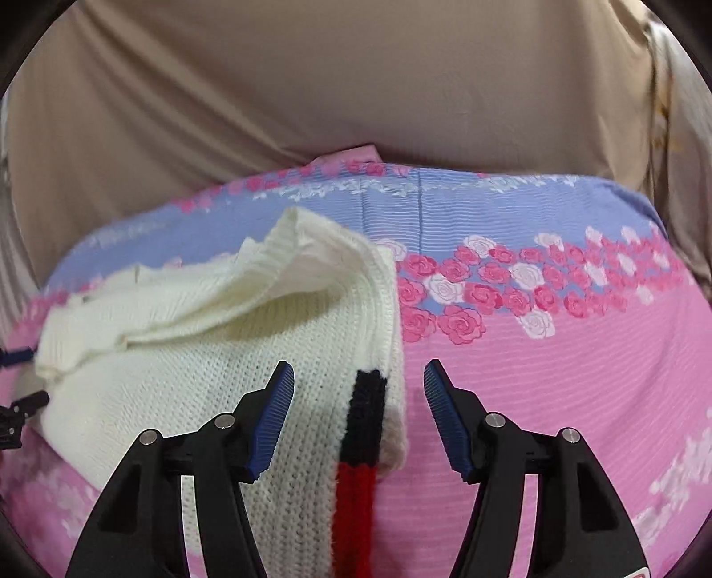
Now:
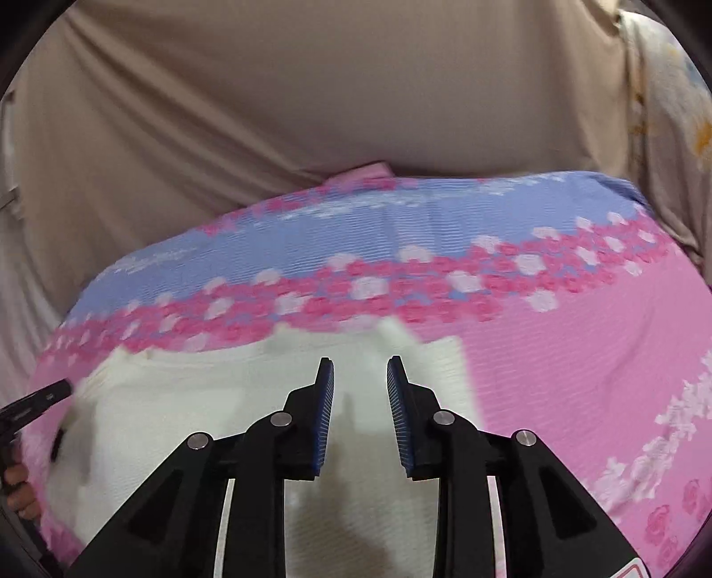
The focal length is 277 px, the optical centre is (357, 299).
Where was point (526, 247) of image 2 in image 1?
[526, 255]
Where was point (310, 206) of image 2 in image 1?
[288, 186]
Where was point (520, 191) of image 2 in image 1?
[525, 191]
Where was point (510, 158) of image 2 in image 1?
[517, 154]
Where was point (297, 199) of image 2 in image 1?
[278, 179]
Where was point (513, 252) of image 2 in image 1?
[509, 259]
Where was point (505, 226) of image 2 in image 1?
[503, 228]
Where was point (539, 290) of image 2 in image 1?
[535, 310]
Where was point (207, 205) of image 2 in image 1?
[186, 179]
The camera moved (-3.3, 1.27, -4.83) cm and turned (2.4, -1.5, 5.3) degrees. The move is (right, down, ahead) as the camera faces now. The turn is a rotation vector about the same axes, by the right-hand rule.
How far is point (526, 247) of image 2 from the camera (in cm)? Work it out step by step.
In image 1: (526, 255)
Lens distortion: too large to triangulate
Depth by eye ≈ 30.2 cm
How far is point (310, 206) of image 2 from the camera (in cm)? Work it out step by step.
In image 1: (288, 186)
Lens distortion: too large to triangulate
Depth by eye ≈ 46.0 cm
